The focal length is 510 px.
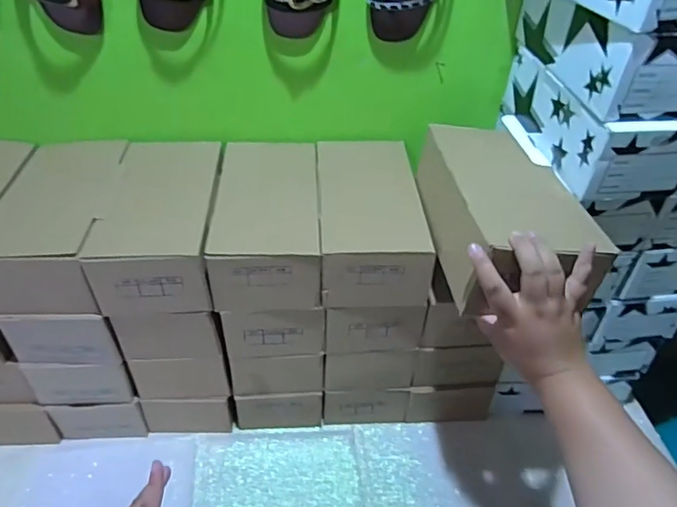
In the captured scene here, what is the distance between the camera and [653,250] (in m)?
0.688

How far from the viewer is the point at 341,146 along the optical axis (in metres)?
0.815

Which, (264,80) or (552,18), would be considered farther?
(264,80)

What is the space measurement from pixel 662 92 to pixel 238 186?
0.513 metres

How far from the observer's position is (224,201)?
0.698 m

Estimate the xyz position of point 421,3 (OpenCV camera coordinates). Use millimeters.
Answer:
(106, -323, 676)

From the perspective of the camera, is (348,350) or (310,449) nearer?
(348,350)

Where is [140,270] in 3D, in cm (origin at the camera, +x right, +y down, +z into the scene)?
(-23.9, 2.1, 61.1)

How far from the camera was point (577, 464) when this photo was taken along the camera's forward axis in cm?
45.9

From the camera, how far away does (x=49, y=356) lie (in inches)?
27.96

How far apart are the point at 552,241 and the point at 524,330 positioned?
92 mm

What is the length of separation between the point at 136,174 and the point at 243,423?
441mm

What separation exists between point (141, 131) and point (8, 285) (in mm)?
313

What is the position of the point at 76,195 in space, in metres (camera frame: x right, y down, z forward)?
(-0.353, -0.078, 0.683)

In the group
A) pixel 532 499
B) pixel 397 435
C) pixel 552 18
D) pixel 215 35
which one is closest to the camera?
pixel 552 18

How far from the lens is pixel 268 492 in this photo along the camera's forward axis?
0.785 m

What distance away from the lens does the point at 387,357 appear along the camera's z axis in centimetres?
78.1

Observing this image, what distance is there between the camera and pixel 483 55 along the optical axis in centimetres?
76.5

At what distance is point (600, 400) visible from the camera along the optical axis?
473 mm

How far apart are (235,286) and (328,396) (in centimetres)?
28.4

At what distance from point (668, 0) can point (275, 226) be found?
0.458 m

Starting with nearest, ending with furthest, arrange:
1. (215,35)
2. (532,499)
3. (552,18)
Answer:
(552,18) → (215,35) → (532,499)
